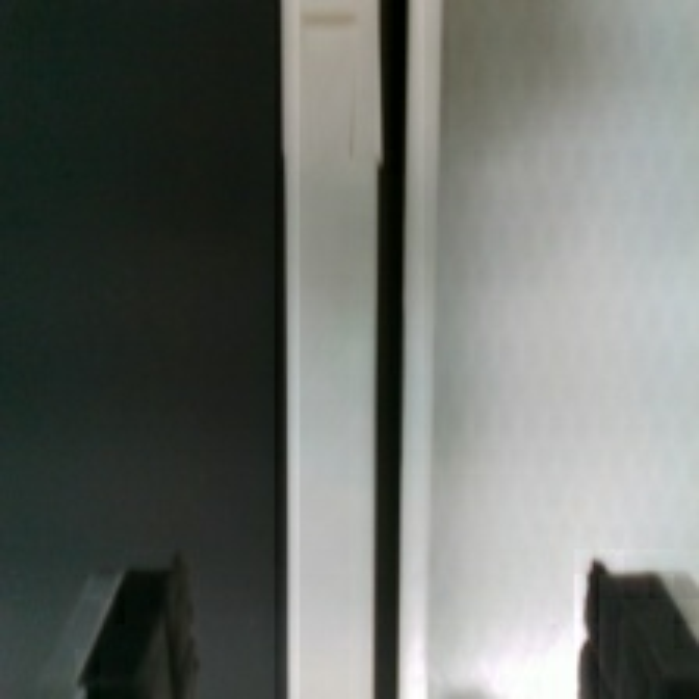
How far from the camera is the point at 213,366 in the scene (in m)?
0.142

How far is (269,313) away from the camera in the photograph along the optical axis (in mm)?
139

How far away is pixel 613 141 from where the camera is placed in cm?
12.7

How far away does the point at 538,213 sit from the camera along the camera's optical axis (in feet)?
0.428

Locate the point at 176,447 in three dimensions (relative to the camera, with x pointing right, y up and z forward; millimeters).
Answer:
(-52, -17, 145)

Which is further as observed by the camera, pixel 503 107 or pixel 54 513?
pixel 54 513

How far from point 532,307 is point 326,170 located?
2.43 inches

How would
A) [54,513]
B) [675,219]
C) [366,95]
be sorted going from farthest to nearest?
1. [54,513]
2. [675,219]
3. [366,95]

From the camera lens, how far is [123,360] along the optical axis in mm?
144

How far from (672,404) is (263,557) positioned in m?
0.116

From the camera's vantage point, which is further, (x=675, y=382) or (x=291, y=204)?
(x=675, y=382)

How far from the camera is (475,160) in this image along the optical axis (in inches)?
5.12

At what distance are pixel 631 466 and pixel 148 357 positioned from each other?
0.449 ft

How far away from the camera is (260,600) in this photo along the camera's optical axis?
0.147 m

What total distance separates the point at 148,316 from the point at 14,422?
4.7 centimetres

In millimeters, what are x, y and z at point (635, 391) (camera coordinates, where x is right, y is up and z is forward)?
(75, -7, 133)

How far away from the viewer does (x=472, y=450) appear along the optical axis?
13.7cm

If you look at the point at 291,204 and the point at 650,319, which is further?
the point at 650,319

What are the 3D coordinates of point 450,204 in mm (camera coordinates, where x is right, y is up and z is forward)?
(26, 21, 131)

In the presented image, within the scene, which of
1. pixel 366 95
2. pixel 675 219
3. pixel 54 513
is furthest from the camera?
pixel 54 513

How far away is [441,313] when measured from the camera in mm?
134

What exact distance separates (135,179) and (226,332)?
35mm

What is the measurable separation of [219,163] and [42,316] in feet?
0.196
